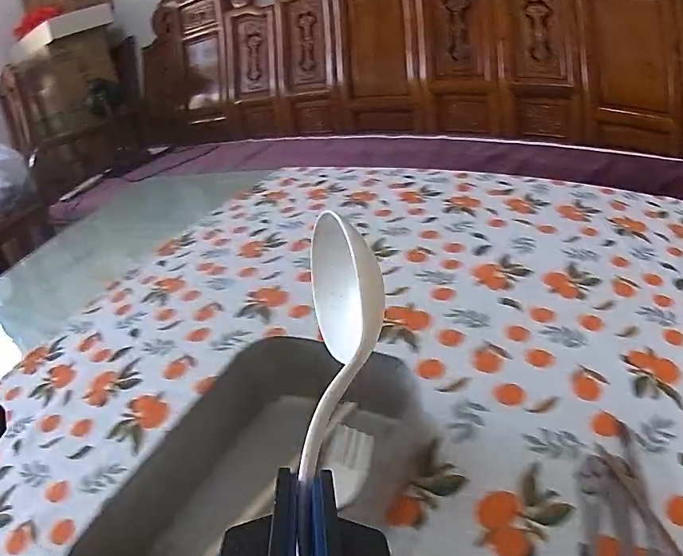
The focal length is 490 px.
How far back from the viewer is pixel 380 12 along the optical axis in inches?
51.26

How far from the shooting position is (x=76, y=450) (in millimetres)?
330

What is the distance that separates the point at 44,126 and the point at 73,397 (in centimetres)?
179.8

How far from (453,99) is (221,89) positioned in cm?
86.8

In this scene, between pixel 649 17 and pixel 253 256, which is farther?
pixel 649 17

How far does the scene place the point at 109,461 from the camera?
315 millimetres

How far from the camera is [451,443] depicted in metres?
0.287

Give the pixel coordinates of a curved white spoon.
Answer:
(344, 313)

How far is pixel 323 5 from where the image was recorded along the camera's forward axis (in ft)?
4.551

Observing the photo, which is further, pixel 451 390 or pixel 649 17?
pixel 649 17

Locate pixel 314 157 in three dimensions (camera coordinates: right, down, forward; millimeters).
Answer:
(-67, -321, 1284)

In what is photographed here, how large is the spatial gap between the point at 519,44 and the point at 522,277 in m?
0.991

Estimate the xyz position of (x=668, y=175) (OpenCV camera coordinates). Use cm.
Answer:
(72.3, -26.0, 90.5)

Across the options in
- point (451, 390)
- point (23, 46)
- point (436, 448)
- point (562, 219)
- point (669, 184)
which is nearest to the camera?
point (436, 448)

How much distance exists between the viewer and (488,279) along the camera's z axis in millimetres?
441

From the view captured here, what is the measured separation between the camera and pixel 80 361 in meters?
0.440

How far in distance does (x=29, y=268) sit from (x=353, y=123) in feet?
3.381

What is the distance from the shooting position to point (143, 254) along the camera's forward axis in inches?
25.36
